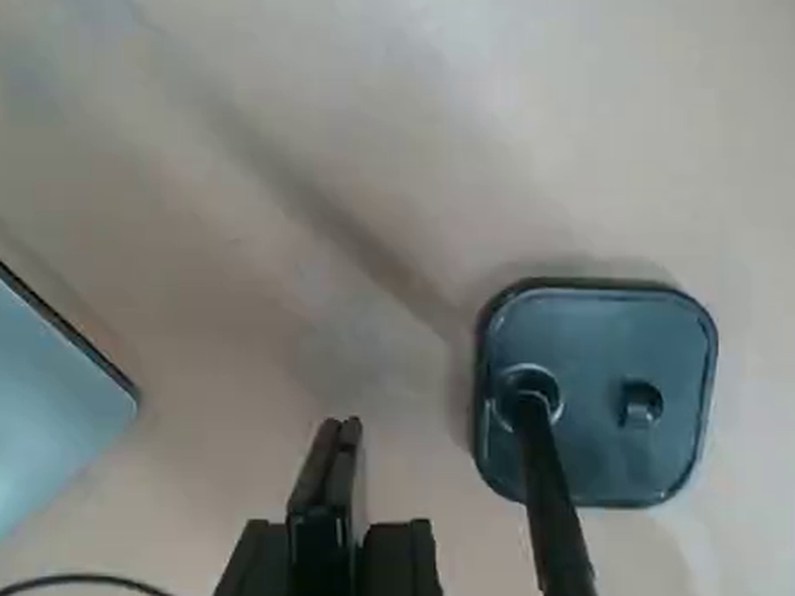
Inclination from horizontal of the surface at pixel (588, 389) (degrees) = 1 deg
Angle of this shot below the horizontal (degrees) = 73 deg
